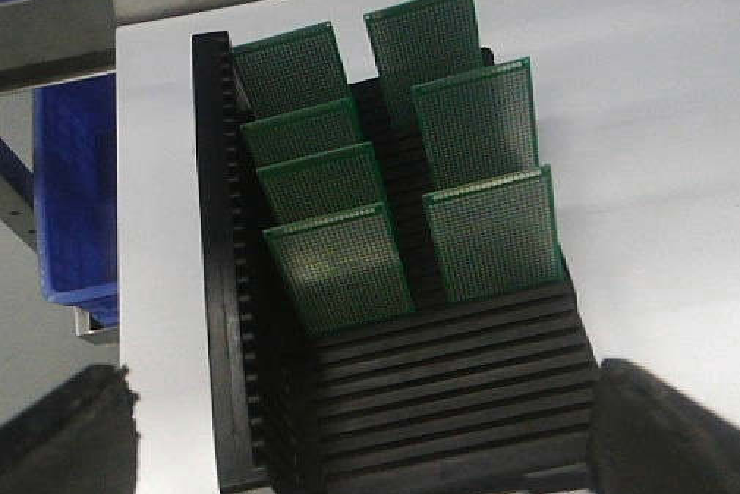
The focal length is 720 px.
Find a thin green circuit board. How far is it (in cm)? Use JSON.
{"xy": [474, 115], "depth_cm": 37.3}
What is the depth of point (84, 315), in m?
0.992
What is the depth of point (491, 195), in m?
0.333
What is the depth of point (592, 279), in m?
0.409
